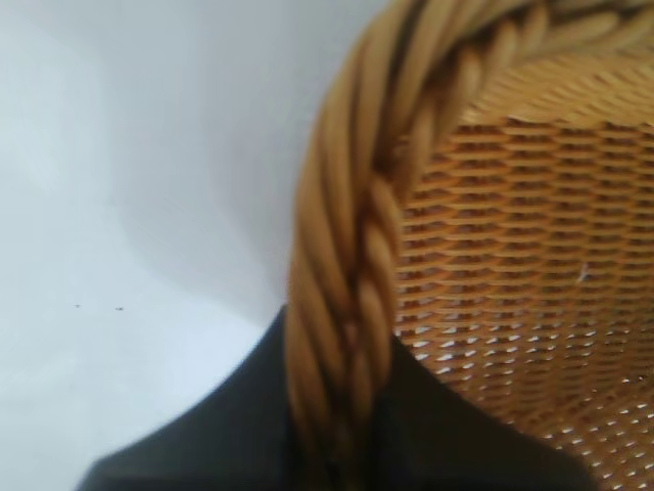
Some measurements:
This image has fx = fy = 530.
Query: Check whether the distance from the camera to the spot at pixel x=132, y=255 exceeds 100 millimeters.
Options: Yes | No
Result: Yes
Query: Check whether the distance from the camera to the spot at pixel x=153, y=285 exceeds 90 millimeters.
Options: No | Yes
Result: Yes
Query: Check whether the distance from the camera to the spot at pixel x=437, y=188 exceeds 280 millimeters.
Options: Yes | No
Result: No
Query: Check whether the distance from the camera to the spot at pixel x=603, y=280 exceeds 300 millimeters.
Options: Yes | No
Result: No
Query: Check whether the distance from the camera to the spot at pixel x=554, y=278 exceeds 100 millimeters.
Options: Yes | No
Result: Yes
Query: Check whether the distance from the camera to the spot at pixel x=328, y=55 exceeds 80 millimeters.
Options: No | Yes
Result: Yes
